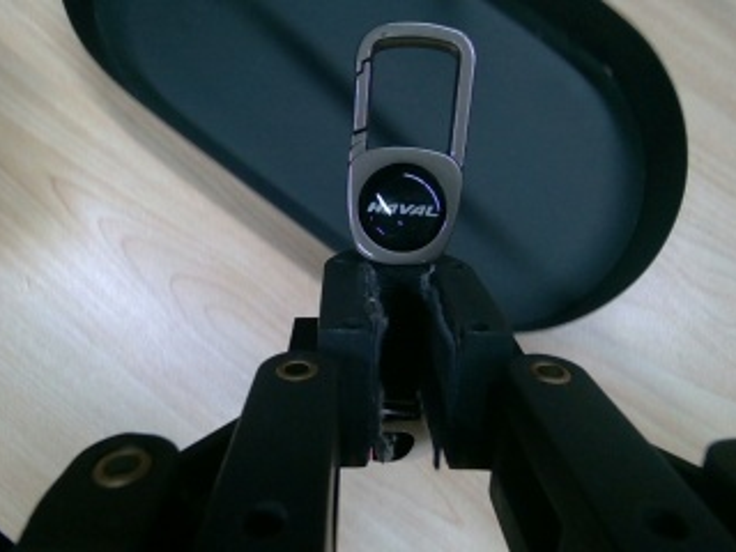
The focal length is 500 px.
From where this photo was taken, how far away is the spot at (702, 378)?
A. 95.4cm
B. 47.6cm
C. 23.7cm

C

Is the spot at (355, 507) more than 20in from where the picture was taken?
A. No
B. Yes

A

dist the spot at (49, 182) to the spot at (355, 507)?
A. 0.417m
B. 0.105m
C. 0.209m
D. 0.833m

C

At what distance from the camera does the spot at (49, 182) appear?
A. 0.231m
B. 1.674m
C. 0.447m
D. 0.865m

A

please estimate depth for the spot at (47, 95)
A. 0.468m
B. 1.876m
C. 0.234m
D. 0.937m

C

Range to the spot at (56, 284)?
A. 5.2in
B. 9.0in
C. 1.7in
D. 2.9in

B

